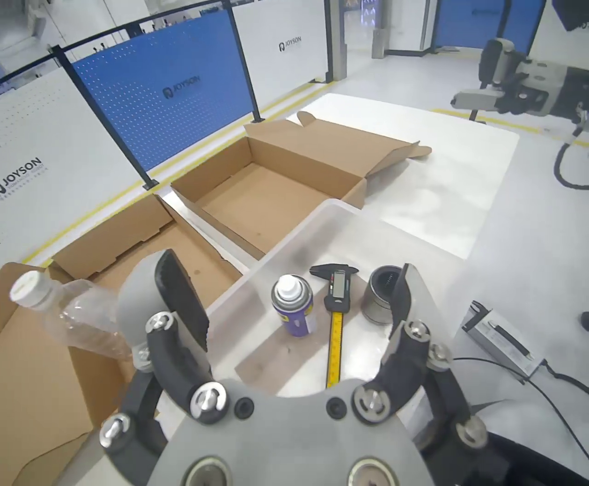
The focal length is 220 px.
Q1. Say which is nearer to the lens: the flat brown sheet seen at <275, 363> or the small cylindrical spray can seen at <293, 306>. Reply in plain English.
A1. Comparing how far the flat brown sheet seen at <275, 363> and the small cylindrical spray can seen at <293, 306> are from the camera, the nearer is the small cylindrical spray can.

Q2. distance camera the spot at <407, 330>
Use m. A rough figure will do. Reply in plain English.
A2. The camera sees the spot at <407, 330> at a depth of 0.08 m.

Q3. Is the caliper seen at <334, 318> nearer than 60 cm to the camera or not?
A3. yes

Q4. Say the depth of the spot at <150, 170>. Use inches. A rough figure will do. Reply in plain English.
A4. Looking through the camera, the spot at <150, 170> is about 83 in away.

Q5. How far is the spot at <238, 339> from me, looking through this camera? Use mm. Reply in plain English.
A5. Relative to the camera, the spot at <238, 339> sits at a depth of 300 mm.

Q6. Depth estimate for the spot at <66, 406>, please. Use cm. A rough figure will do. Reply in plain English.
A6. The distance from the camera to the spot at <66, 406> is 22 cm.

